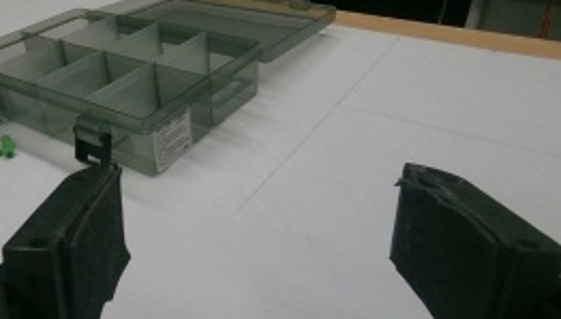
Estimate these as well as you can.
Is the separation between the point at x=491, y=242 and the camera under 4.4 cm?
No
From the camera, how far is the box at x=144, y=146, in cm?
Roughly 26.3 cm
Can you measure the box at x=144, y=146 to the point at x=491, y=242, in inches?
Roughly 8.6 in
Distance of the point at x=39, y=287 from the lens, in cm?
Roughly 6.4 cm
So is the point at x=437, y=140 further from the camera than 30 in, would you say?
No
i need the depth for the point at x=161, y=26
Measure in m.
Roughly 0.374 m
